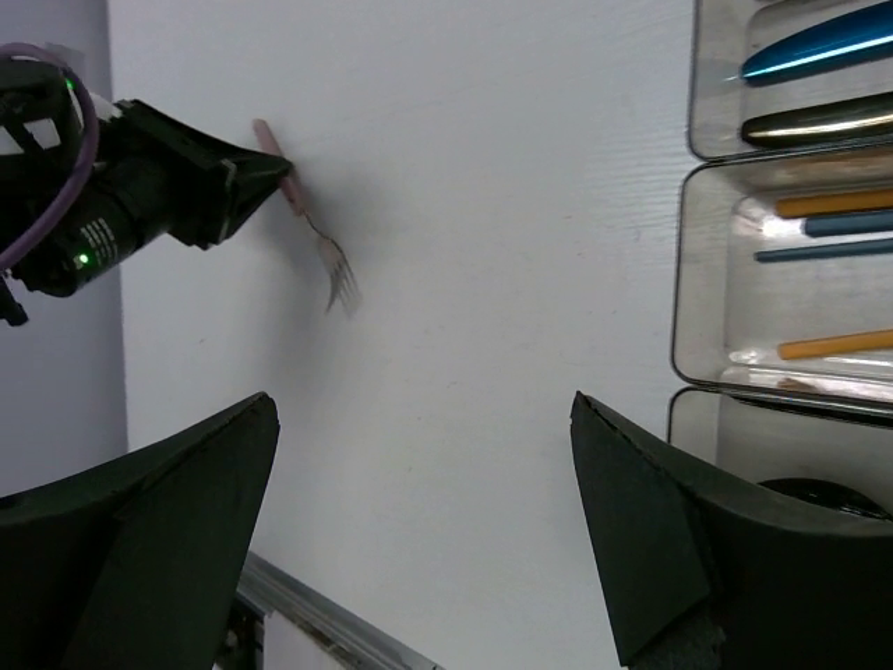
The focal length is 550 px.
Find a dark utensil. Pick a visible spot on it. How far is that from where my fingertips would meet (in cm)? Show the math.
Where the fingertips would meet: at (423, 404), depth ~ 14.9 cm
Dark utensil: at (816, 124), depth ~ 21.3 cm
Ahead = object depth - fingertip depth = 21.3 - 14.9 = 6.4 cm
Right of the fingertips ~ 15.2 cm
Down from the fingertips ~ -10.3 cm
Straight-line distance = sqrt(ahead**2 + right**2 + down**2) = sqrt(6.4**2 + 15.2**2 + (-10.3)**2) = 19.4 cm
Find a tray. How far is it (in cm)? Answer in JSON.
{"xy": [684, 279], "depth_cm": 25.5}
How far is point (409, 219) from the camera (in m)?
0.374
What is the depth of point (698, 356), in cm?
25.2
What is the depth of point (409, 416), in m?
0.384
